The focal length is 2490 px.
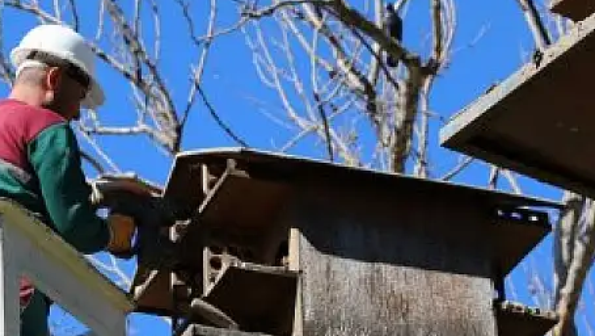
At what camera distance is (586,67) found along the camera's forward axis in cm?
611

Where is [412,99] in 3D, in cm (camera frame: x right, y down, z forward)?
(60, -36, 1305)

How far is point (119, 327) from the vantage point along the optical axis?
6434mm

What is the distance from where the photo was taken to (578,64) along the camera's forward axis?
20.0ft

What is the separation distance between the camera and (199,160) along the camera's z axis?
324 inches

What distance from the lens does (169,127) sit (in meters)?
14.1

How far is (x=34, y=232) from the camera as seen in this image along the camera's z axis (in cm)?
599

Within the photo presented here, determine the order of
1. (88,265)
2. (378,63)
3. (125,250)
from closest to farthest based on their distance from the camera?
(88,265), (125,250), (378,63)

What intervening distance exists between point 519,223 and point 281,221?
2.73 feet

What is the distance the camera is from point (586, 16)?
22.5 feet

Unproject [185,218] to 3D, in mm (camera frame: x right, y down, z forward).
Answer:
(-372, 168, 8265)

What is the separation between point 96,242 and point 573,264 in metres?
6.69

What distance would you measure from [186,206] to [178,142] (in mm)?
5642

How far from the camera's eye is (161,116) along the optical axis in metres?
14.2

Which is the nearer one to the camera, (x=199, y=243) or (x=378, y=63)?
(x=199, y=243)

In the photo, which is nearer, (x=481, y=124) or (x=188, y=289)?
(x=481, y=124)

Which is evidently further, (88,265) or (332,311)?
(332,311)

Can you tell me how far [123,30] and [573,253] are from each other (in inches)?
119

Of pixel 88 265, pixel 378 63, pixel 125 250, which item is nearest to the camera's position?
pixel 88 265

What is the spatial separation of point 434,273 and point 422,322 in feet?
0.70

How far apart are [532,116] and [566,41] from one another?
298 mm

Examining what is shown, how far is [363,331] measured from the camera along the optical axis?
797cm

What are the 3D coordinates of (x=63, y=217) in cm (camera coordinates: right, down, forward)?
(-61, 13, 645)
